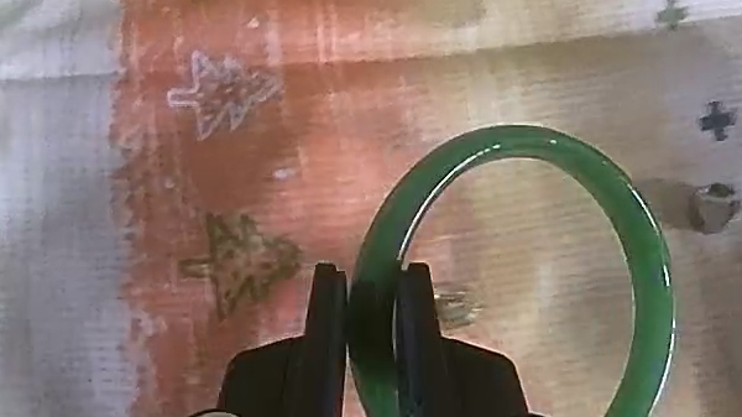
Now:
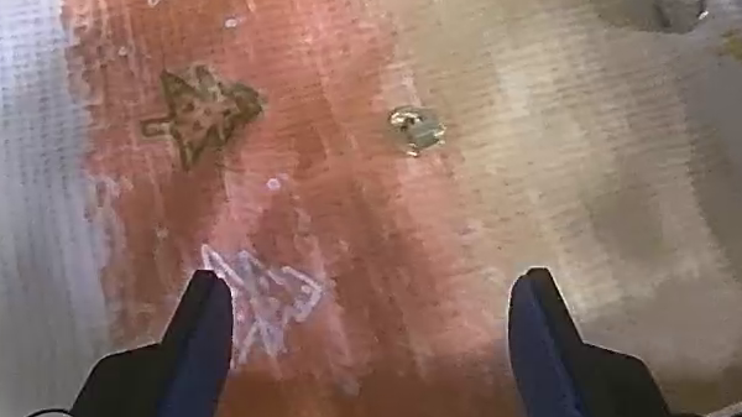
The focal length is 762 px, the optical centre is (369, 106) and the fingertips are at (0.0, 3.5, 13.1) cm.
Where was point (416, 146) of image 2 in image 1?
[448, 325]
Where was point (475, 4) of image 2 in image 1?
[521, 185]
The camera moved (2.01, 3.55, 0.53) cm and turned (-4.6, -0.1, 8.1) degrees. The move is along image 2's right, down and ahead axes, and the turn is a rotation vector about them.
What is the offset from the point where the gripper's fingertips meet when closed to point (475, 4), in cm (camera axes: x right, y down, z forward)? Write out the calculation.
In image 1: (521, 185)
Lens distortion: small
Corrected for the turn = (521, 185) rotated by (4.6, 0.1, -8.1) degrees = (527, 102)
Shift in y = 102 - 4 = 98 px
Pixels from centre = 102 - 106 = -4 px
Depth = (focal length * move down - pixels from centre * move ahead) / shift = (762 * 3.55 - (-4) * 0.53) / 98 = (2705.1 - (-2.12)) / 98 = 2707.22 / 98 = 27.6 cm
Right of the camera = (x - centre x) * depth / focal length = (475 - 369) * 27.6 / 762 = 3.8 cm
Down from the camera = (y - centre y) * depth / focal length = (4 - 106) * 27.6 / 762 = -3.7 cm
From the fingertips = (right, down, depth) - fingertips = (3.8, -3.7, 27.6) - (0.0, 3.5, 13.1) = (3.8, -7.2, 14.5) cm
Between the fingers? no
